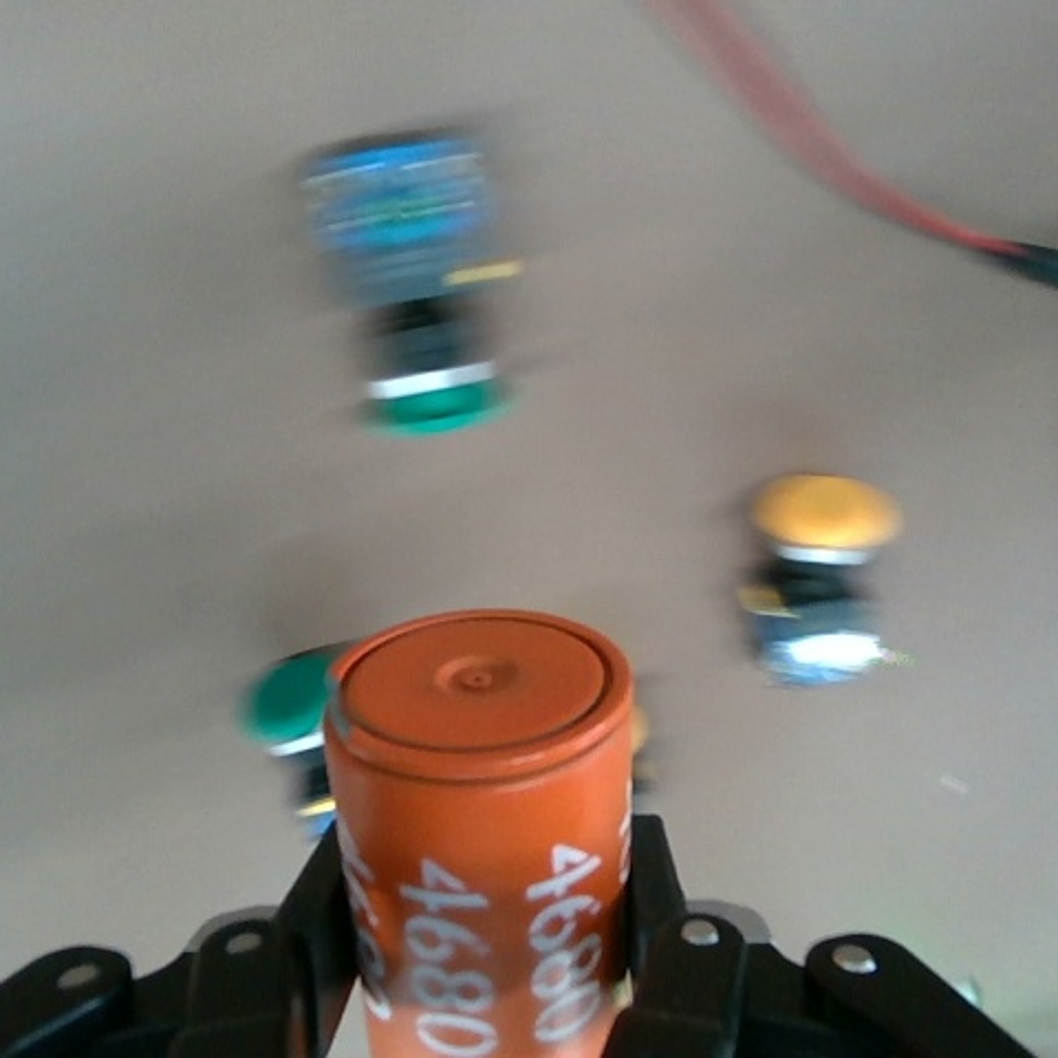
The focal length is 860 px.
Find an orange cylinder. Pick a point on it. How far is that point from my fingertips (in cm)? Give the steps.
Where the fingertips would meet: at (497, 861), depth ~ 16.4 cm
Orange cylinder: at (479, 732), depth ~ 11.1 cm
Forward = object depth - fingertip depth = 11.1 - 16.4 = -5.3 cm
Right of the fingertips ~ 0.1 cm
Down from the fingertips ~ -3.7 cm
Total distance = sqrt(forward**2 + right**2 + down**2) = sqrt((-5.3)**2 + 0.1**2 + (-3.7)**2) = 6.5 cm
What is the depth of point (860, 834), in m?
0.43
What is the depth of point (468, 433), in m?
0.28
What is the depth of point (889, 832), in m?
0.43
